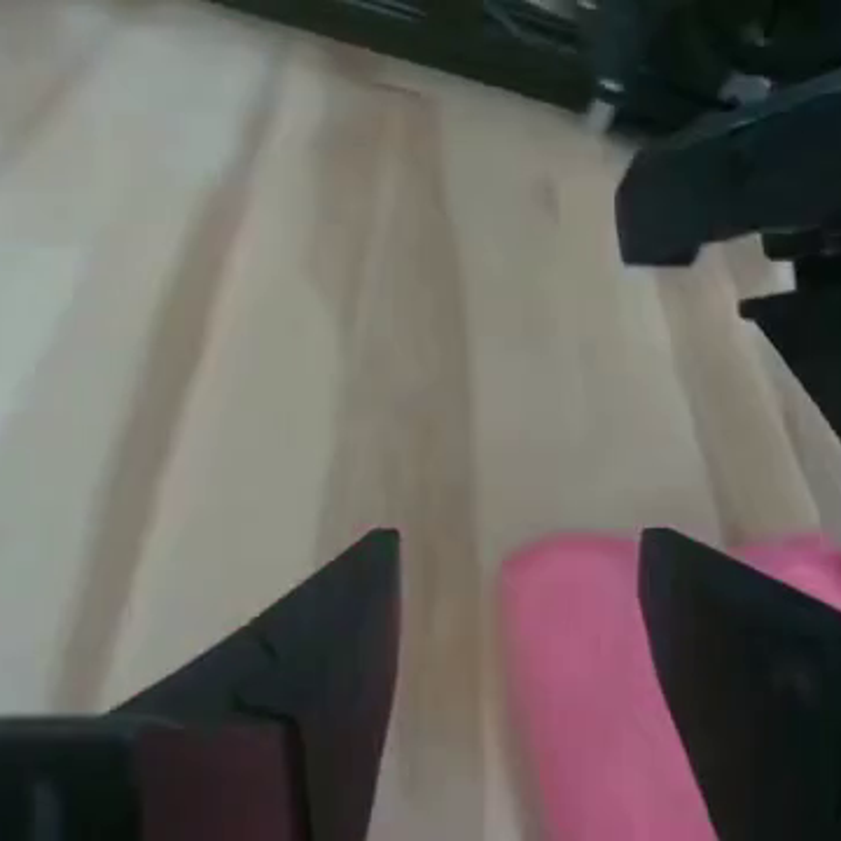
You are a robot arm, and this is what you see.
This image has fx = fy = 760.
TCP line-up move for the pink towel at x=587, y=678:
right 2.7 centimetres; down 8.2 centimetres
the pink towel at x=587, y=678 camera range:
20.7 centimetres
